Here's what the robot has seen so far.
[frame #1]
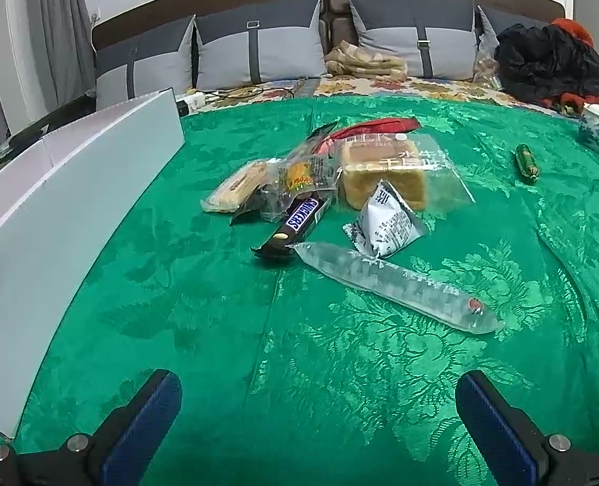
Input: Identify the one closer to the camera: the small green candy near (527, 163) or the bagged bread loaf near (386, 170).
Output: bagged bread loaf
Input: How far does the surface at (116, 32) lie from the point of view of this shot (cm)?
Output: 130.3
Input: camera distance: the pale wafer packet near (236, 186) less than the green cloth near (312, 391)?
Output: No.
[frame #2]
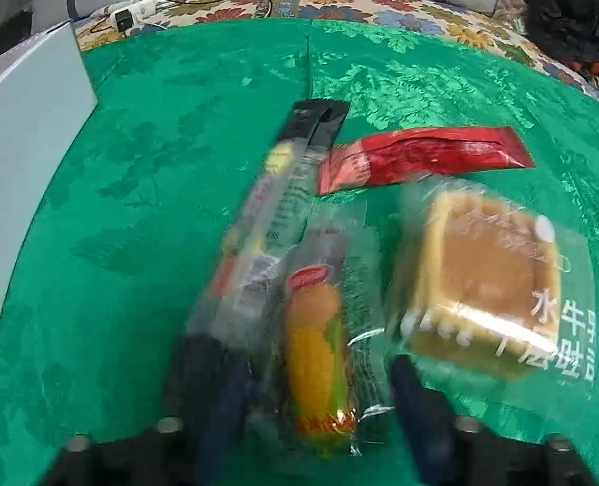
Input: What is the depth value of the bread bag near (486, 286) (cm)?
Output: 11.3
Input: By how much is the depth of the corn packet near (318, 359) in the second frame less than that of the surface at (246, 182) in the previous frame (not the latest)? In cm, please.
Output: 21.6
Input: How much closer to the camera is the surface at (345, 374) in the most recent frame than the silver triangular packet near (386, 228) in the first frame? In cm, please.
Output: 12.0
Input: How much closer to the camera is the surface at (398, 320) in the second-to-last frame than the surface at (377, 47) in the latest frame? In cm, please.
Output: 13.9
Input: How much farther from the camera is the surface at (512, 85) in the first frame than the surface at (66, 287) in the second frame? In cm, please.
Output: 85.3
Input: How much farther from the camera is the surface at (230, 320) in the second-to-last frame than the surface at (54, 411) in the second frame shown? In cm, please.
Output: 8.7
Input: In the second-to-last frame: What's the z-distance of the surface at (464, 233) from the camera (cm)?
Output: 25.1
